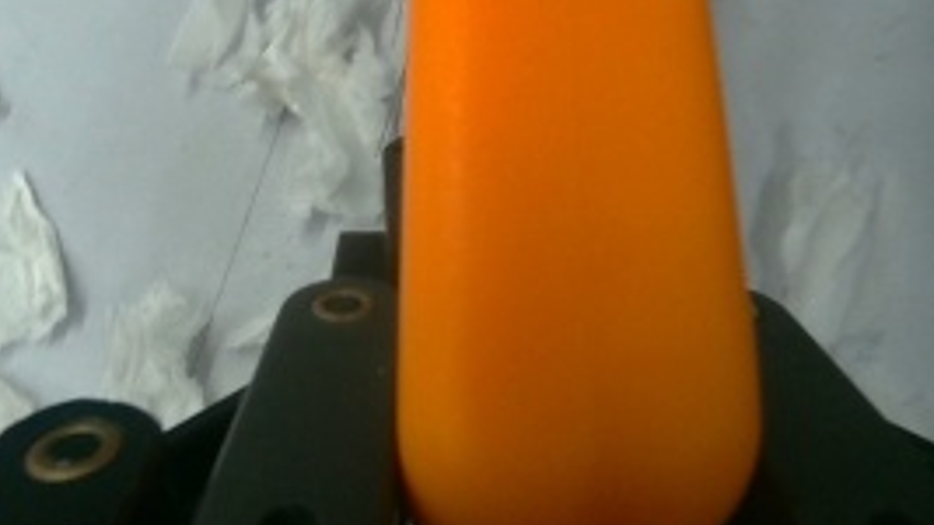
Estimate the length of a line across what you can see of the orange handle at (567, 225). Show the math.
Physical size: about 2.9 cm
Edges: (404, 225), (736, 225)
Size in the image = 736 - 404 = 332 px
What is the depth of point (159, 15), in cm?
21.3
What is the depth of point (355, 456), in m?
0.064
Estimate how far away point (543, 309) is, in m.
0.061
